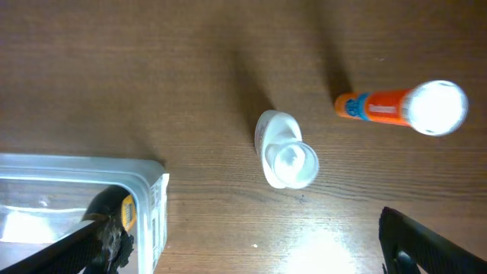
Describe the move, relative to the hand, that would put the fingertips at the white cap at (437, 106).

12.3 centimeters right, 2.4 centimeters up, 7.8 centimeters forward

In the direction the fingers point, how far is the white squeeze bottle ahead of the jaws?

6.5 centimeters

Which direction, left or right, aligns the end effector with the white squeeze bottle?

Right

